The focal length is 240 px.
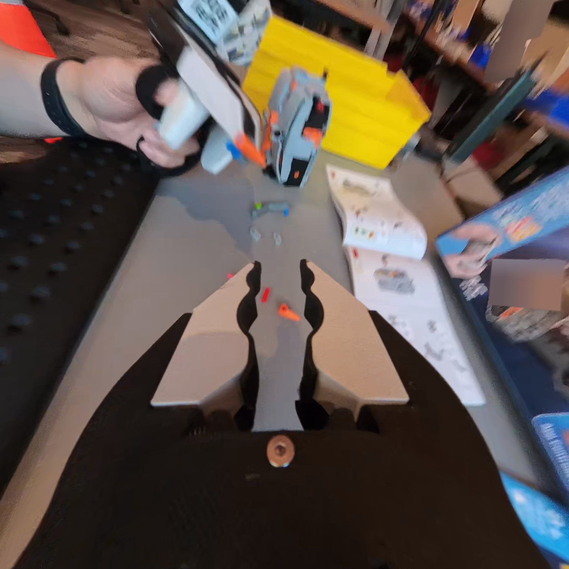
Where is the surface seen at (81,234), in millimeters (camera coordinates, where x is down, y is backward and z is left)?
(-40, -192, 164)

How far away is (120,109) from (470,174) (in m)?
0.712

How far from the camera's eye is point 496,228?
0.282m

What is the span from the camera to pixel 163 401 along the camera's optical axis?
0.064m

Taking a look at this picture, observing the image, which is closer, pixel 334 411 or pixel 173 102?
pixel 334 411

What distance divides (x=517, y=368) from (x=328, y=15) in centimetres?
169.9

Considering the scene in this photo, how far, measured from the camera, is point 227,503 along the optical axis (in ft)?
0.141

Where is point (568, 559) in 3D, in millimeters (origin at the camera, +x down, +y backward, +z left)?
(205, -178, -212)

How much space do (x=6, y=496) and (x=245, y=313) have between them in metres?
0.166

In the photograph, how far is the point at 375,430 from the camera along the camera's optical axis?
58 mm

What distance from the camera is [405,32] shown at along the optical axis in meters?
3.409

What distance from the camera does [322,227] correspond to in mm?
317

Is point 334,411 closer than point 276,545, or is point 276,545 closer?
point 276,545

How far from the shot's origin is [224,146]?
0.186 metres

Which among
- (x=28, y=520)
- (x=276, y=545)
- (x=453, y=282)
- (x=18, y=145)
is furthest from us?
(x=18, y=145)

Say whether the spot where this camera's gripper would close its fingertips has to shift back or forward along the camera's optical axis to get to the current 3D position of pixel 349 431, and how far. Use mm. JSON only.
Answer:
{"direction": "back", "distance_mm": 100}

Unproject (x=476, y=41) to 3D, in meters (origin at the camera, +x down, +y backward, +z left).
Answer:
(-2.677, -2.628, -2.112)

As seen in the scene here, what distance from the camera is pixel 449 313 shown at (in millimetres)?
295

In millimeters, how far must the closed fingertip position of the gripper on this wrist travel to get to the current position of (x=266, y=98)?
354

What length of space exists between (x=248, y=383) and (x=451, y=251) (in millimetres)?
341

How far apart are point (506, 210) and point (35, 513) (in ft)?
1.539

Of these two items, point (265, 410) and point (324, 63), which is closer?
point (265, 410)

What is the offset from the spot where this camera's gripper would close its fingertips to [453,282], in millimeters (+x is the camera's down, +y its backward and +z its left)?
(10, -177, -235)

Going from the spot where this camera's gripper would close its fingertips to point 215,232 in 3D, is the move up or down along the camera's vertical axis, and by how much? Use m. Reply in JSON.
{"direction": "up", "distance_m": 0.043}

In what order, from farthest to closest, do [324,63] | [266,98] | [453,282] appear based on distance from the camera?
[324,63] → [266,98] → [453,282]

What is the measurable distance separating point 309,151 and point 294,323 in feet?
0.707

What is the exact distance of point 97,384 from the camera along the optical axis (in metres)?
0.161
